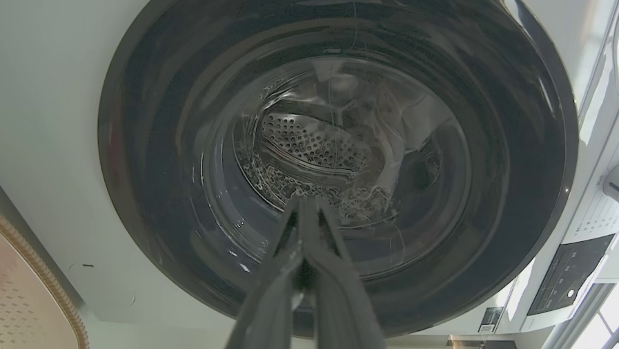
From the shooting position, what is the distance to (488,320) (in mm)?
495

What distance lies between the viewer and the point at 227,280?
43.3 cm

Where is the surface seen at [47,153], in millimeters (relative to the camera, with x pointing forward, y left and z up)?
(385, 311, 26)

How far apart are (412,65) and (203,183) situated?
0.253 metres

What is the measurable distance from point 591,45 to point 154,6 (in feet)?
1.259

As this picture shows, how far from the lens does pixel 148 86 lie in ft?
1.006

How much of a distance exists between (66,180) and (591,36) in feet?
1.873

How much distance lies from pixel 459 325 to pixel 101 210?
1.757ft

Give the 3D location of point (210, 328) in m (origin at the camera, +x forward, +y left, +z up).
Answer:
(0.529, 0.161, -0.253)

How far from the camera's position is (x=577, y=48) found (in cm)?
29.5

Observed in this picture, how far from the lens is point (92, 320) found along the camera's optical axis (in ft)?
1.855

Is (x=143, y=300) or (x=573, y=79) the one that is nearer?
(x=573, y=79)

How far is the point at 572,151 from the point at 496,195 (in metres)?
0.074

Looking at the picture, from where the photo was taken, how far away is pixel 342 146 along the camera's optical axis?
0.394 metres

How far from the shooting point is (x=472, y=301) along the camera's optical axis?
1.349 feet

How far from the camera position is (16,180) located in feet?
1.349

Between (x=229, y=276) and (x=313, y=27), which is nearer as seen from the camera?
(x=313, y=27)

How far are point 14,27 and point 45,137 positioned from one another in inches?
4.67

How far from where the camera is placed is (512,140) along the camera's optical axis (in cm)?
31.3

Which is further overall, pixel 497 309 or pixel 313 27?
pixel 497 309

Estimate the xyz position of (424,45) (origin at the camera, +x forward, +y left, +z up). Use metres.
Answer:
(0.293, -0.098, 0.109)
